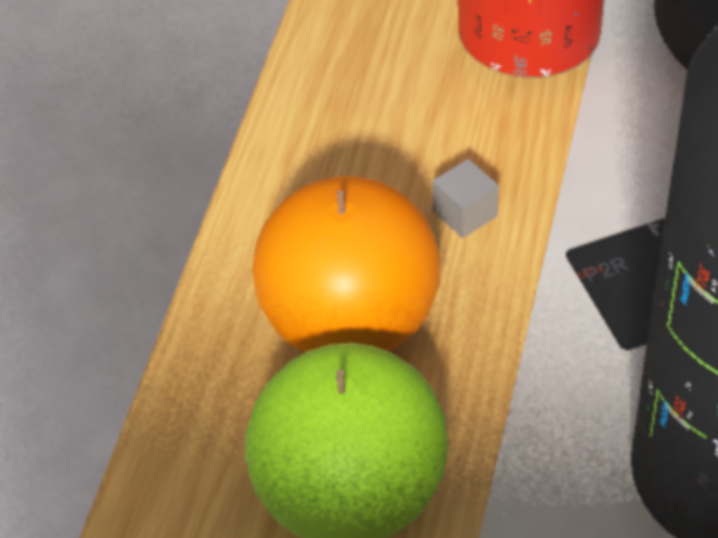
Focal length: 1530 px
**For this image, determine the depth of the block at (466, 199).
A) 1091 mm
B) 3488 mm
C) 1950 mm
D) 610 mm**
D

**Is distance camera to the surface at (331, 202) smaller than 1200 mm?
A) Yes
B) No**
A

**Who's closer to the camera, the surface at (669, 446) or the surface at (640, 308)?
A) the surface at (640, 308)
B) the surface at (669, 446)**
B

**Camera distance of the surface at (509, 39)?
A) 1212 mm
B) 655 mm
C) 2242 mm**
B

**Say the depth of the surface at (233, 409).
A) 927 mm
B) 575 mm**
B

**i need the depth for the surface at (351, 411)
A) 497 mm
B) 292 mm**
A

**How far is the surface at (482, 197) from me, looking through this camera?
A) 195 mm
B) 1081 mm
C) 611 mm
D) 346 mm**
C

